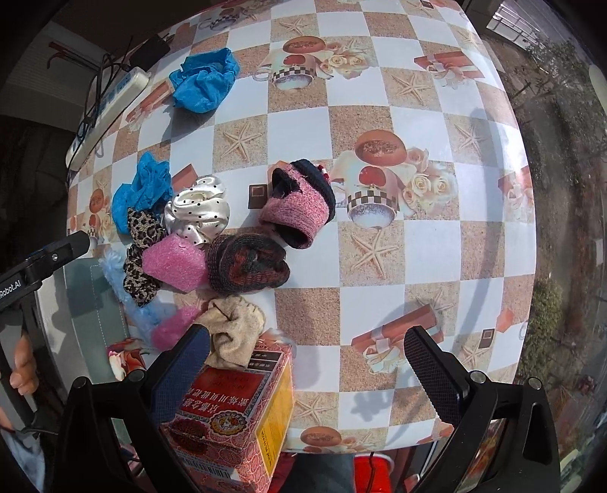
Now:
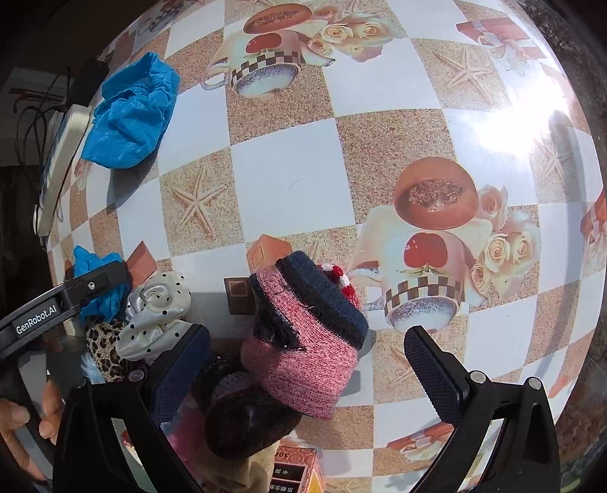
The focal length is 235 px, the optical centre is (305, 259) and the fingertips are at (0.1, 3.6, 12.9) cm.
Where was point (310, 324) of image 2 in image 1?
[305, 184]
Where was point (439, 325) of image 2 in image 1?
[383, 224]
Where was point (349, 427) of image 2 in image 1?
[320, 314]
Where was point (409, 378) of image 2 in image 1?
[365, 264]
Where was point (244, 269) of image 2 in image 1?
[264, 179]
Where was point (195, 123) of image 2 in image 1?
[246, 98]
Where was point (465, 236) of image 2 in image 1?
[397, 171]
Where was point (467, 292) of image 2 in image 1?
[401, 205]
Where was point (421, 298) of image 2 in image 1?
[370, 203]
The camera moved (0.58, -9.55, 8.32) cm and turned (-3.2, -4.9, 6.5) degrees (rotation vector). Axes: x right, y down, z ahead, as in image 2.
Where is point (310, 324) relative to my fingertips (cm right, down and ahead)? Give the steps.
In image 1: (305, 184)
Lens distortion: small
Without the rotation = (305, 184) rotated by (3.2, 4.9, -6.5) degrees = (316, 168)
Parallax in y = 168 − 324 = -156 px
Pixels from centre = 168 − 259 = -91 px
Depth = (focal length × move down − pixels from centre × move ahead) ÷ parallax = (235 × (-9.55) − (-91) × 8.32) ÷ (-156) = (-2244.25 − (-757.12)) ÷ (-156) = -1487.13 ÷ (-156) = 9.5 cm
Right of the camera = (x − centre x) × depth ÷ focal length = (310 − 305) × 9.5 ÷ 235 = 0.2 cm
Down from the camera = (y − centre y) × depth ÷ focal length = (324 − 259) × 9.5 ÷ 235 = 2.6 cm
From the fingertips = (right, down, depth) − fingertips = (0.2, 2.6, 9.5) − (0.1, 3.6, 12.9) = (0.1, -1.0, -3.4) cm
Is that point where the fingertips would close? maybe
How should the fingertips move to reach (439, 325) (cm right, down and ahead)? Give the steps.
In image 1: (383, 224)
Lens distortion: too large to triangulate
Depth by eye ≈ 12.3 cm
Right of the camera ≈ 8.2 cm
Down from the camera ≈ 4.1 cm
From the fingertips = (right, down, depth) − fingertips = (8.2, 4.1, 12.3) − (0.1, 3.6, 12.9) = (8.1, 0.5, -0.6) cm
Is that point where the fingertips would close? no
